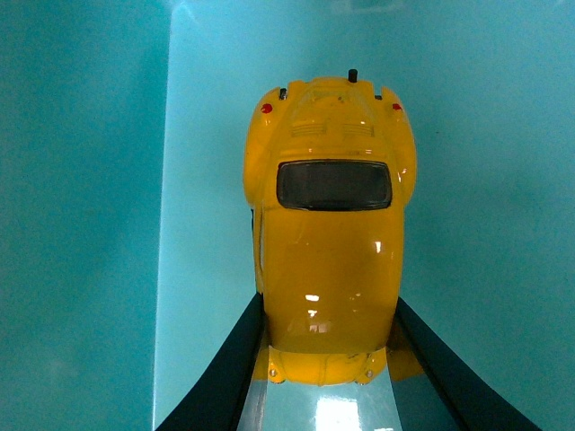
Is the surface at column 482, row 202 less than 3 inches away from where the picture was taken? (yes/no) no
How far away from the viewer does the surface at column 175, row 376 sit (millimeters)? About 181 millimeters.
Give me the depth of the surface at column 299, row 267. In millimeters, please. Depth: 82 millimeters.
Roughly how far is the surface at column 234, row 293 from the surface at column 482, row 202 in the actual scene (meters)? I'd say 0.123 meters.
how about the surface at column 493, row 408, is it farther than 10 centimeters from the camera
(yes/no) no
